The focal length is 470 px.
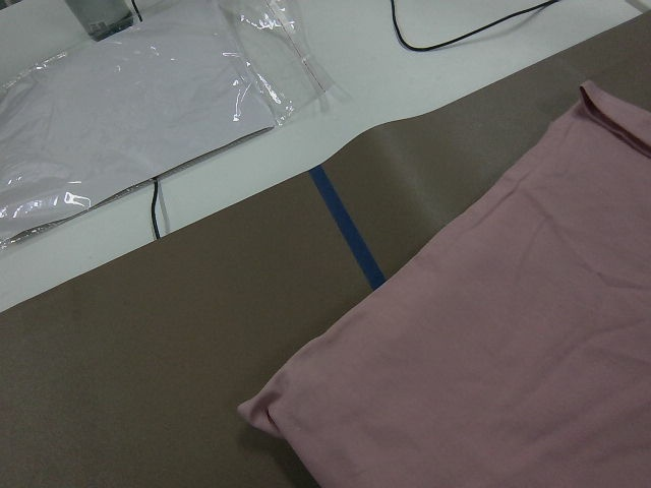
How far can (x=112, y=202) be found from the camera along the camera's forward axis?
0.396m

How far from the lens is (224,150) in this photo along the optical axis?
0.411m
